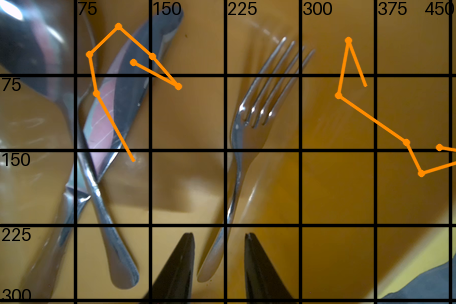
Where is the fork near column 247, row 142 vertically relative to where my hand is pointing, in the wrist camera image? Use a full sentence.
From the hand camera's perspective, the fork near column 247, row 142 is offset from the gripper centerline by 1.9 inches up.
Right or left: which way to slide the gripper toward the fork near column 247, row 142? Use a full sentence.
With respect to the fingers, the fork near column 247, row 142 is located on the right.
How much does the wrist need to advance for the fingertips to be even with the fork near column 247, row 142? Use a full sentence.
The forward distance from the fingertips along the gripper's pointing direction to the fork near column 247, row 142 is 1.0 inches.
